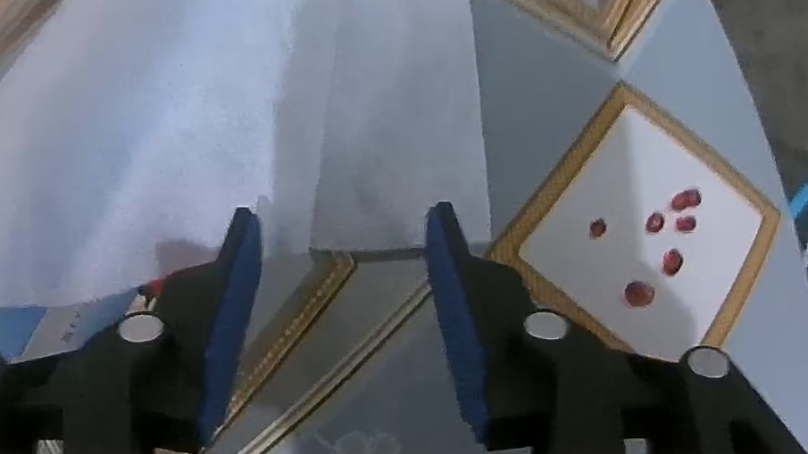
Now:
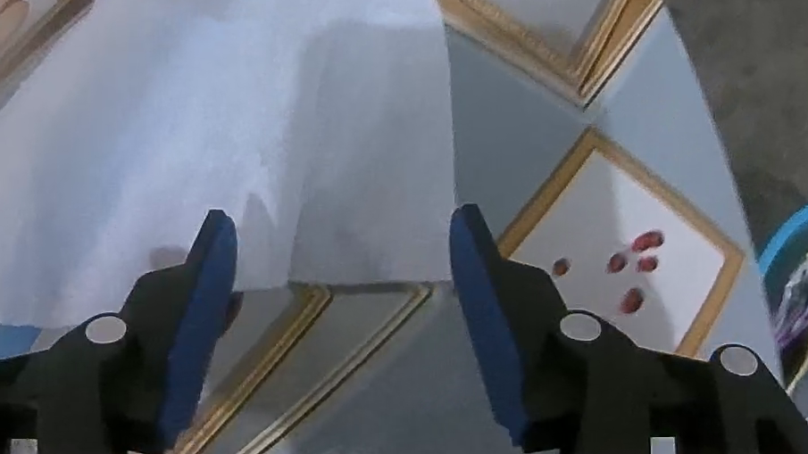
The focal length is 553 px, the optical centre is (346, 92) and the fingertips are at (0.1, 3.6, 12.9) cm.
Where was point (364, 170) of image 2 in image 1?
[385, 128]
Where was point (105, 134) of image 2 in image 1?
[112, 100]
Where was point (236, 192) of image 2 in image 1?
[251, 157]
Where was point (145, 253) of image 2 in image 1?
[153, 224]
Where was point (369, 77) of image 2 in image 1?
[388, 31]
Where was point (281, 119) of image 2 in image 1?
[297, 79]
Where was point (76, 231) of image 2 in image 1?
[82, 205]
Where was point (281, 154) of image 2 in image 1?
[298, 116]
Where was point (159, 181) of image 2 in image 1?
[169, 149]
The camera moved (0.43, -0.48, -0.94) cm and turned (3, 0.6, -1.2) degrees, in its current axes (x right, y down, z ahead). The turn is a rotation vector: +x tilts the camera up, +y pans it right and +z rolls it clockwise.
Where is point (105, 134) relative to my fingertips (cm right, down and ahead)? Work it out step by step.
Same point in image 1: (112, 100)
Lens distortion: too large to triangulate
Depth by eye ≈ 16.4 cm
Right of the camera ≈ -7.7 cm
Down from the camera ≈ 1.3 cm
Offset = (right, down, depth) - fingertips = (-7.7, 1.3, 16.4) - (0.1, 3.6, 12.9) = (-7.8, -2.3, 3.5) cm
If I closed now, would that point be between the fingertips? no
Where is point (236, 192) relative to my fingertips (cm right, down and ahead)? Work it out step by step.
Same point in image 1: (251, 157)
Lens distortion: small
Corrected for the turn = (251, 157) rotated by (-3, -0.6, 1.2) degrees = (243, 185)
Parallax in x = 243 - 236 = 7 px, too small to triangulate
Depth by eye ≈ 16.2 cm
Right of the camera = (x - centre x) × depth / focal length = (236 - 346) × 16.2 / 553 = -3.2 cm
Down from the camera = (y - centre y) × depth / focal length = (192 - 92) × 16.2 / 553 = 2.9 cm
Offset = (right, down, depth) - fingertips = (-3.2, 2.9, 16.2) - (0.1, 3.6, 12.9) = (-3.3, -0.7, 3.3) cm
If I closed now, would that point be between the fingertips? no
